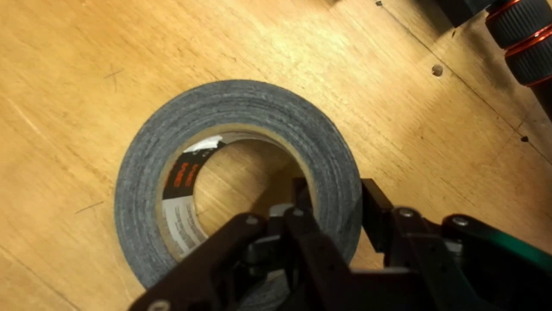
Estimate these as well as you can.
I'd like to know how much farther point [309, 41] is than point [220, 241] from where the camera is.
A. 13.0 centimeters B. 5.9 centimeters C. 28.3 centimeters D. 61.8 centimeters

A

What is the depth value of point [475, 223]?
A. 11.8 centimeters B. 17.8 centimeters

A

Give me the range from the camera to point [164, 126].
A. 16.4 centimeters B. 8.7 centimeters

A

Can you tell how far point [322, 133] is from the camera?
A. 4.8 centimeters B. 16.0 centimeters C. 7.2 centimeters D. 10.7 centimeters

B

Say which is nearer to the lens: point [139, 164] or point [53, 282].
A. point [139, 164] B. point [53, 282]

A

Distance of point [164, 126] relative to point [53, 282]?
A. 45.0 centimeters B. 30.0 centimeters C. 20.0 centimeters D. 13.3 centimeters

D

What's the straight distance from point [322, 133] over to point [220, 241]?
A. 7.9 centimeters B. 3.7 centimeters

A

